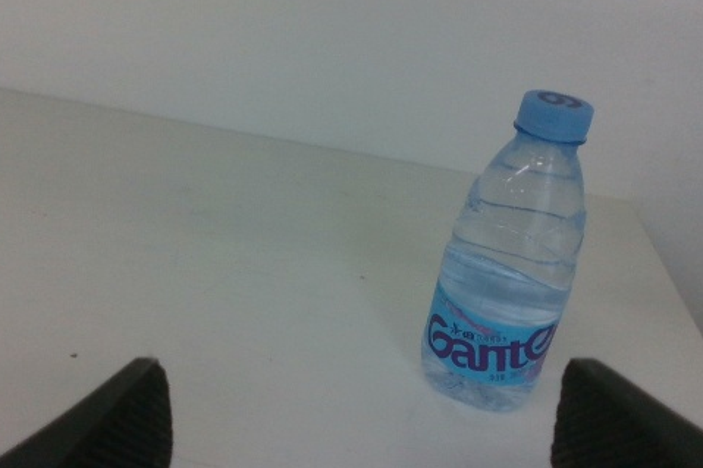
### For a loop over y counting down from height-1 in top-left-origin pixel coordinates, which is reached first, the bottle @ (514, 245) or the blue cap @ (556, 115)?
the bottle

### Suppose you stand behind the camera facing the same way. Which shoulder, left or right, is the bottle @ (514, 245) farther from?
left

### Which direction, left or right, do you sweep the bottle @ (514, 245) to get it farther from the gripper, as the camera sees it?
right

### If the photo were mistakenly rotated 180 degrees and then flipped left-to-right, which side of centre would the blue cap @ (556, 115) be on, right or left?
right

